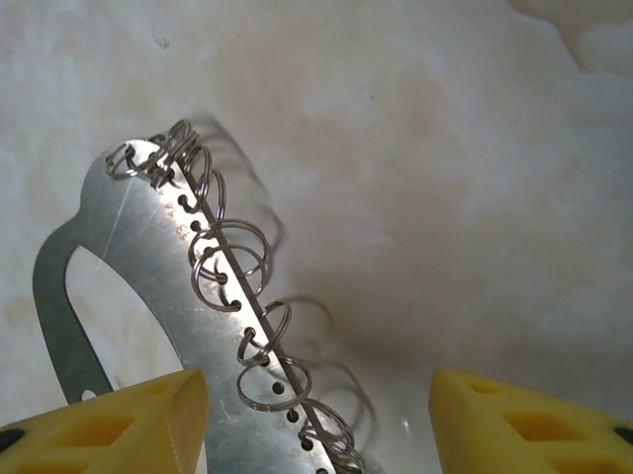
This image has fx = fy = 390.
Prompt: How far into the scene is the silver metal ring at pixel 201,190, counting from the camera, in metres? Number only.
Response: 0.132

